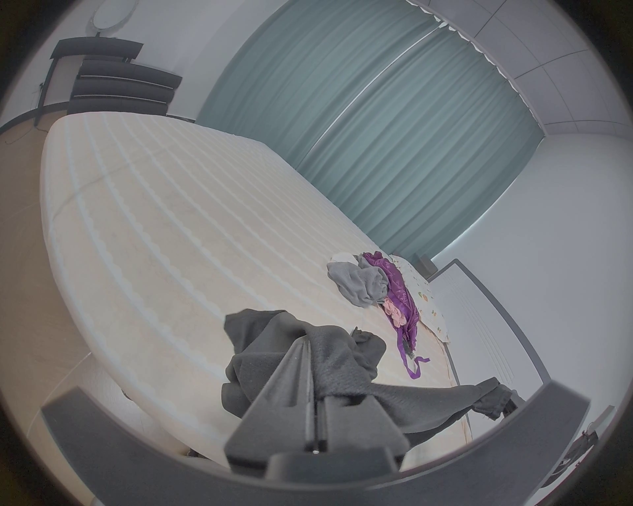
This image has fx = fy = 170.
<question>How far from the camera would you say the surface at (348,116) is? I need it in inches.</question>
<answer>51.5 inches.</answer>
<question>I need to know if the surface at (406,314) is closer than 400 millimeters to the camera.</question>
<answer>No.</answer>
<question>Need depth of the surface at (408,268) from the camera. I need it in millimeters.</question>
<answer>1207 millimeters.</answer>
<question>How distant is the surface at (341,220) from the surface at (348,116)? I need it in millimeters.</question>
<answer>1055 millimeters.</answer>
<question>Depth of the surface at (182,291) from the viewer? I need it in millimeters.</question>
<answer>220 millimeters.</answer>
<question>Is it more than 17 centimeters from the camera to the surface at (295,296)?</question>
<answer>Yes.</answer>
